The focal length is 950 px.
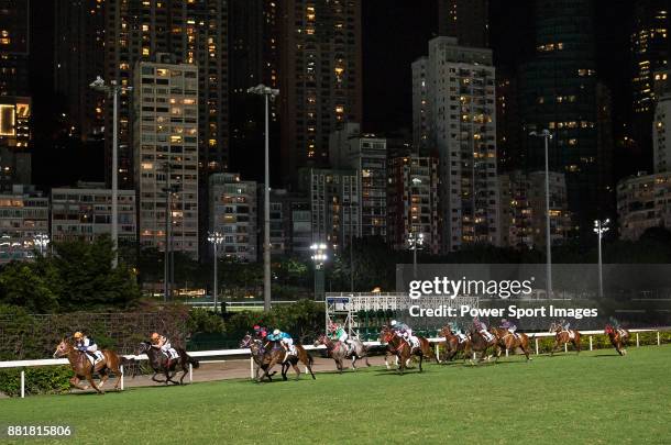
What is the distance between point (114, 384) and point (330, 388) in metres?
7.73

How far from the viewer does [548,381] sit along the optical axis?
21000mm

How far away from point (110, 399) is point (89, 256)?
10528mm

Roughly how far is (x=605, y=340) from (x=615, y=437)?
2823 cm

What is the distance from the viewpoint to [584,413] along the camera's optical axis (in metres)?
14.9

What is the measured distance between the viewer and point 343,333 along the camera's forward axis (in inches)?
1131

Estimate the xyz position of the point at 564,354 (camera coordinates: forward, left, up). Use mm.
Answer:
(35156, -8462, -4870)

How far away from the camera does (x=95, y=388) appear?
2178cm

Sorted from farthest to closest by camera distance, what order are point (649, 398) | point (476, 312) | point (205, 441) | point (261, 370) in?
point (476, 312) > point (261, 370) > point (649, 398) > point (205, 441)

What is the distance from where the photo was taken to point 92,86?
117ft

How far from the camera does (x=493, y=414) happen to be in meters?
15.0

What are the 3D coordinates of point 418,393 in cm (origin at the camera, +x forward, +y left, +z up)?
(1895, -165, -341)

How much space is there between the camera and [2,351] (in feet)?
84.8

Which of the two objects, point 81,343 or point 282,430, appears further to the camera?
point 81,343

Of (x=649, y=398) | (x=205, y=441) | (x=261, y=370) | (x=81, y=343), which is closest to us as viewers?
(x=205, y=441)

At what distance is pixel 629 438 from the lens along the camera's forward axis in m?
12.3

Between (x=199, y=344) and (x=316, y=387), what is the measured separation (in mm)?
14487

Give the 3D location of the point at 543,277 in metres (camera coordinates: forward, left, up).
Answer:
(47.37, -10.36, -2.73)

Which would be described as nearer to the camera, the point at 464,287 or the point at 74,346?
the point at 74,346

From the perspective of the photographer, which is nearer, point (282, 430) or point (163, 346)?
point (282, 430)

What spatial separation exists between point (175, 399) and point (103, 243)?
12.5 metres

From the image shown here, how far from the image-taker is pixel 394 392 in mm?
19422

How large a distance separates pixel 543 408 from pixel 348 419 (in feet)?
10.9
